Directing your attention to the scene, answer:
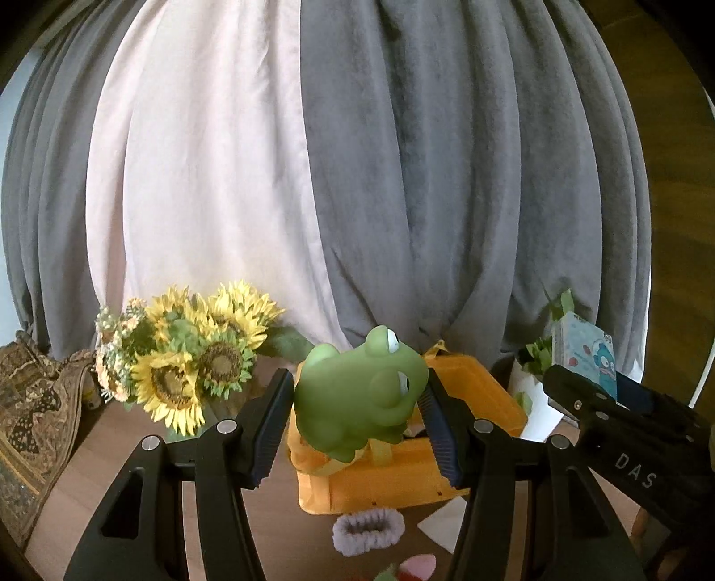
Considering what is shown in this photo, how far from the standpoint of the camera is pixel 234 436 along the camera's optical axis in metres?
0.069

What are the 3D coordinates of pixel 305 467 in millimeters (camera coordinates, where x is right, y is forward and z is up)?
(-50, 245, -169)

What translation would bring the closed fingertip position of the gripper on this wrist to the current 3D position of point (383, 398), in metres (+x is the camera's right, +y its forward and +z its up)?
(0.010, -0.044, 0.003)

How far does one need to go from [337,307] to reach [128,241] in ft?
1.390

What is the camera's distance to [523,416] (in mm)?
281

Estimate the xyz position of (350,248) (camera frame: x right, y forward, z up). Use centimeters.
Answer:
(-0.7, 43.5, 8.9)

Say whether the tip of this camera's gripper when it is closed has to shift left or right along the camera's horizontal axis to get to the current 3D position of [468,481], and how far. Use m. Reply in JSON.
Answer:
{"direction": "right", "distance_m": 0.031}

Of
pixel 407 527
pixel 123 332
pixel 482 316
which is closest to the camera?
pixel 123 332

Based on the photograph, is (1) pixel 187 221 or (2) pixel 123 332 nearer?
(2) pixel 123 332

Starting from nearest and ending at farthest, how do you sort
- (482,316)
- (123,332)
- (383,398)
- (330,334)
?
1. (383,398)
2. (123,332)
3. (482,316)
4. (330,334)

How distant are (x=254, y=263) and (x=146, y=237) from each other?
0.652 ft

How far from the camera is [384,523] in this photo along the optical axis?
0.786ft

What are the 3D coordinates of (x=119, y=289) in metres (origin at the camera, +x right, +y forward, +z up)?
(-0.488, 0.416, 0.030)

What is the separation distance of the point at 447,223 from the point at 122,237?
603 millimetres

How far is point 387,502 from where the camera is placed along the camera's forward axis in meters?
0.295

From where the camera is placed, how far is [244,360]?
272mm

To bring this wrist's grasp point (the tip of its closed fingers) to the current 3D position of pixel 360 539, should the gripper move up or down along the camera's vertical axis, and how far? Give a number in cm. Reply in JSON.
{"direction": "down", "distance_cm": 21.9}

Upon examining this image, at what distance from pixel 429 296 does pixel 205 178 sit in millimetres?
421

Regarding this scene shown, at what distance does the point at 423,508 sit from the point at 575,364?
0.983 feet

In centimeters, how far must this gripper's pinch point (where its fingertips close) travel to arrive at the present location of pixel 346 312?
39.4

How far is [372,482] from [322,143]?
0.492 metres

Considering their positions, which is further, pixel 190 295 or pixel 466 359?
pixel 466 359

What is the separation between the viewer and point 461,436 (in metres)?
0.069

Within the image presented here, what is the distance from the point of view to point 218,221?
1.283 feet

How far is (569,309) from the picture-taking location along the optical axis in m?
0.366

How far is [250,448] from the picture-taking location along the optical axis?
0.067 m
